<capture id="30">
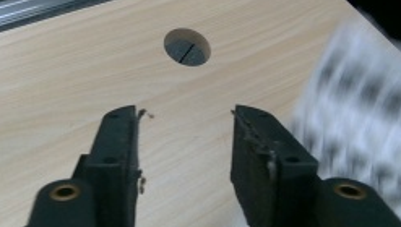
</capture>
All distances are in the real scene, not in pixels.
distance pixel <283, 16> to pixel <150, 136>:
9.1 inches
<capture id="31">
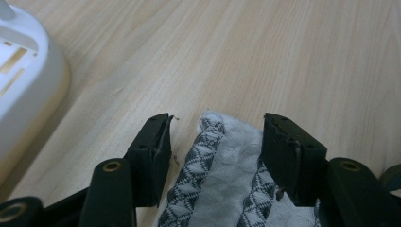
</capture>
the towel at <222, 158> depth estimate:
4.2 inches
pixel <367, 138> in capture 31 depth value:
5.3 inches
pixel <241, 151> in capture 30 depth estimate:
3.8 inches
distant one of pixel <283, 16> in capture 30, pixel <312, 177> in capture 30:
Pixel <283, 16> in capture 30
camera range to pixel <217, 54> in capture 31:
5.7 inches
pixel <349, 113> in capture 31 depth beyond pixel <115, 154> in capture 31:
1.2 inches
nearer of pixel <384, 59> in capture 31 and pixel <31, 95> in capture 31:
Pixel <31, 95> in capture 31
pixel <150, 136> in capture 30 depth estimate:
11.6 inches
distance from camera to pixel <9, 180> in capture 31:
3.9 inches
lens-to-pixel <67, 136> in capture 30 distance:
10.7 inches
